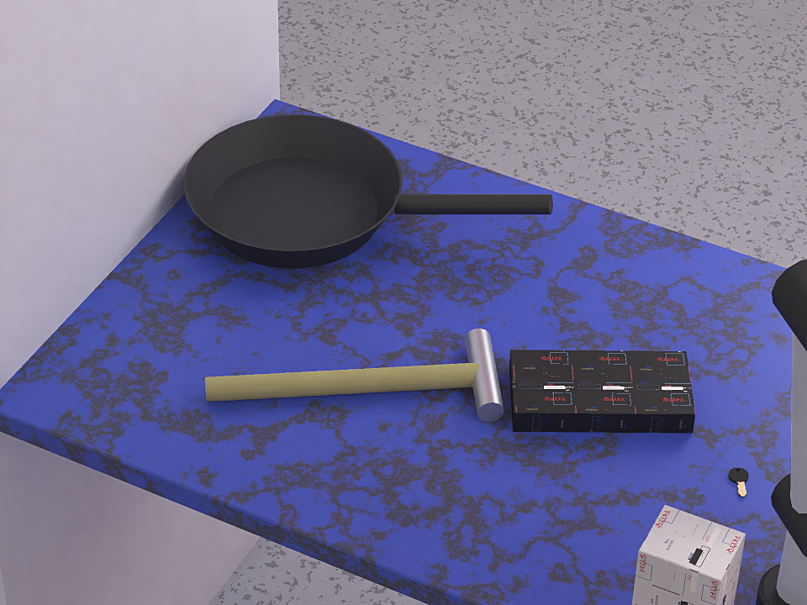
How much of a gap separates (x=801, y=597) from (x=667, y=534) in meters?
0.155

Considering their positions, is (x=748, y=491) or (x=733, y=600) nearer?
(x=733, y=600)

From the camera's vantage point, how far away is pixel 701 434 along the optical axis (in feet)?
7.633

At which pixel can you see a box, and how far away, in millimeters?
(601,391), 2330 millimeters

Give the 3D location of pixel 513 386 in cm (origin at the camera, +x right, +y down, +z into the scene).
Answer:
(11.0, 8.5, 233.4)

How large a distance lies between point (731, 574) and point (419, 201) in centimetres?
64.9

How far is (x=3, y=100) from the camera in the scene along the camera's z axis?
2.184 metres

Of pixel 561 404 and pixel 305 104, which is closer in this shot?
pixel 561 404

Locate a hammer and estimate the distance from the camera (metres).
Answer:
(377,380), 2.346 metres

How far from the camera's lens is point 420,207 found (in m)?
2.520

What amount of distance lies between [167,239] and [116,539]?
1.329 ft

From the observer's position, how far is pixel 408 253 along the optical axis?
2.528m

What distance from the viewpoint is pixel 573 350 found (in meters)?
2.375

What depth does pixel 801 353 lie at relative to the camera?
6.232 ft

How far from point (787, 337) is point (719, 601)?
479 millimetres

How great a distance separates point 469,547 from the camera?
7.244 ft

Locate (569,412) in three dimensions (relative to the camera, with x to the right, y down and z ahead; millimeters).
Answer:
(165, 110, 2307)

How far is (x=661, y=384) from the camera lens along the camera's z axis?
234.0cm

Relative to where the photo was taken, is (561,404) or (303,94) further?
(303,94)
